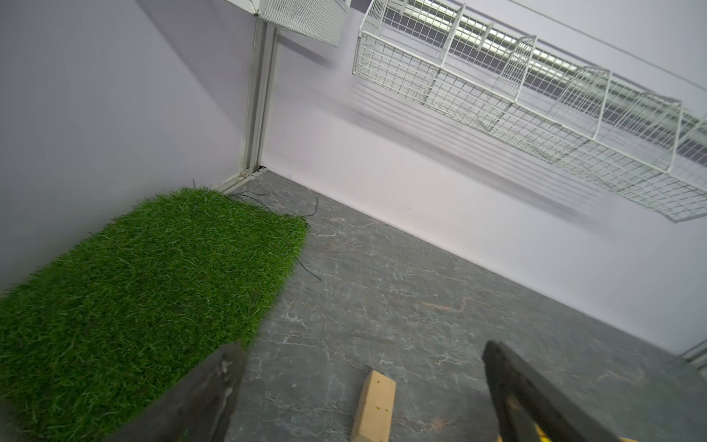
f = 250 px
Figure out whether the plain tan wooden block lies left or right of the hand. right
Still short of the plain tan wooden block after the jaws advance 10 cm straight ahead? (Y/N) N
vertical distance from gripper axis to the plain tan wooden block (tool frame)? down by 18.3 cm
